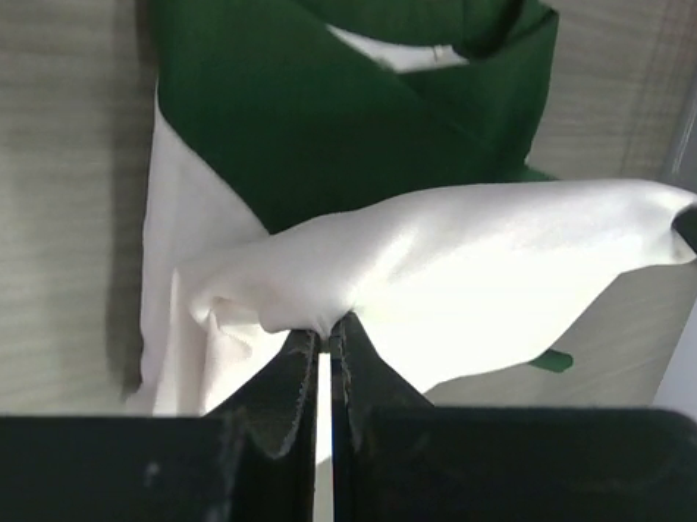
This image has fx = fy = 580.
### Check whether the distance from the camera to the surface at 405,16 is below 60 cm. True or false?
True

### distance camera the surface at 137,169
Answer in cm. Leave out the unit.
22.8

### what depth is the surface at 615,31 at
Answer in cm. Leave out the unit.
36.8

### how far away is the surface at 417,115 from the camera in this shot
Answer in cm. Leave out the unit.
28.4

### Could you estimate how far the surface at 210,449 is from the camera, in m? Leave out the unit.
0.033

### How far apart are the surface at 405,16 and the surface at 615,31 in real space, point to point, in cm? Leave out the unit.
18.1

